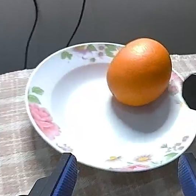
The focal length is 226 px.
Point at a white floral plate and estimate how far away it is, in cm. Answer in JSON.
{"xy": [73, 112], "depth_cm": 22.9}
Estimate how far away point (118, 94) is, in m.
0.232
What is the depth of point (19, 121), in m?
0.215
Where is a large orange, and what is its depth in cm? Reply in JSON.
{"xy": [138, 71], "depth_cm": 21.6}
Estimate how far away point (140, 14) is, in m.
0.438
